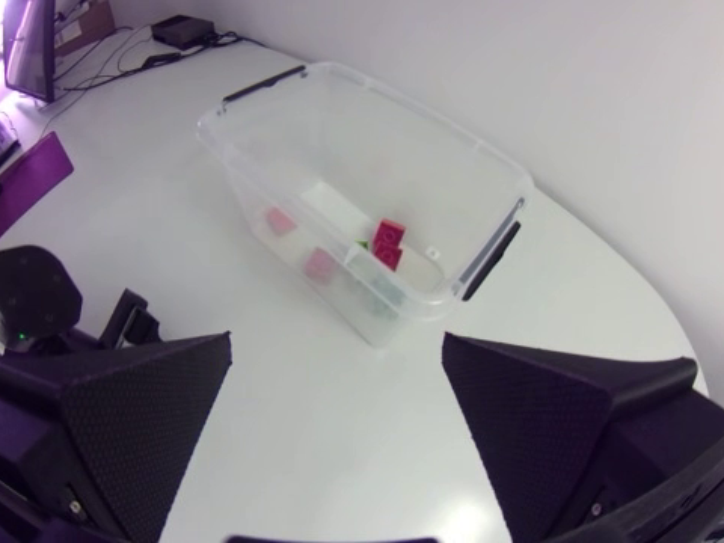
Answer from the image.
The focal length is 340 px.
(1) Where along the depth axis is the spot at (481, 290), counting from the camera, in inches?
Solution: About 16.6 inches
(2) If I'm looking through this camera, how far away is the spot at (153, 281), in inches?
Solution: About 14.8 inches
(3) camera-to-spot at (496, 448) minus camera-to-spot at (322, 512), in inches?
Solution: About -7.9 inches
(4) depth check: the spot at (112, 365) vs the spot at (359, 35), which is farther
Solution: The spot at (359, 35)
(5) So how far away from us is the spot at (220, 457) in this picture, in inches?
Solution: About 11.3 inches
